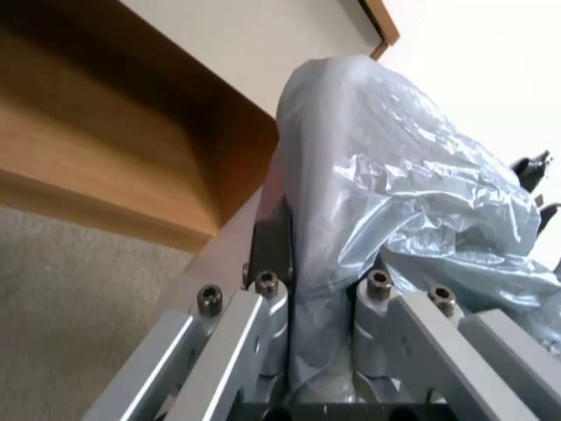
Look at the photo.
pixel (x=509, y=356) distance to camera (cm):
6.7
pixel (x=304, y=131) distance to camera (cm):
11.0
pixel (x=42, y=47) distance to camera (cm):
43.7
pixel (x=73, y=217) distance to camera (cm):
41.0
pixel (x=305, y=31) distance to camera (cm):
32.1
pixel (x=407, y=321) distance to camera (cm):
7.6
